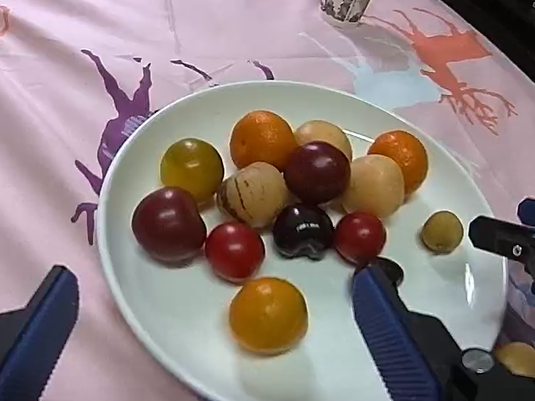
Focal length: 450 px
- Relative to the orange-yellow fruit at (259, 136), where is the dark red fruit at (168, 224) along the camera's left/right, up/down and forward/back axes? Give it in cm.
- left: 5.3 centimeters, then down: 4.7 centimeters, then back: 5.0 centimeters
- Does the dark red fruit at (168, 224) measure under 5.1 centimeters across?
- yes
